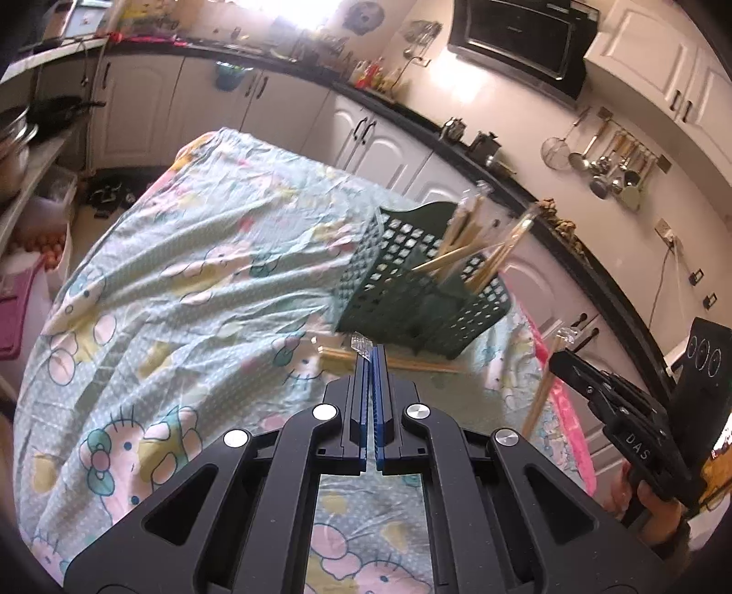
Question: Determine the distance from the surface at [334, 193] to the surface at [378, 157]. [cm] Leave out the unit.
Answer: 71.1

Question: what depth is the surface at [225, 334] at
[cm] Leave out the unit.
Answer: 23.3

Question: Find the distance between the surface at [225, 334] and the surface at [430, 149]. [cm] Leave out the unit.
Answer: 96.5

Question: Tell me the depth offset from the surface at [416, 523] to the surface at [481, 148]. [cm] Leave out the unit.
Answer: 97.6

